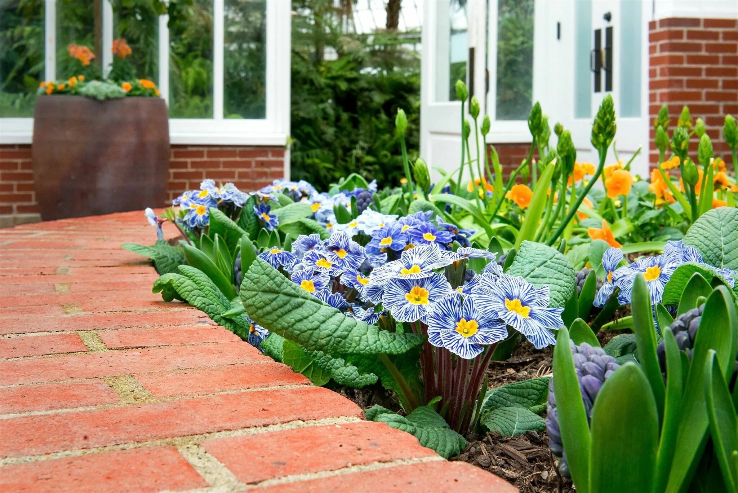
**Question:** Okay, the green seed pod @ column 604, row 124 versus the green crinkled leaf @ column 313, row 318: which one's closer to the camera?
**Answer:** green crinkled leaf

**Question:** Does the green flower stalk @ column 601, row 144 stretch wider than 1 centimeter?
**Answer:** Yes.

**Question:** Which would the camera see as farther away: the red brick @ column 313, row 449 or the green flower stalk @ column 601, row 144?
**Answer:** green flower stalk

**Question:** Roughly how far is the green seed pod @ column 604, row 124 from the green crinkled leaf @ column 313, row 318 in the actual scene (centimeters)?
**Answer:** 42.6

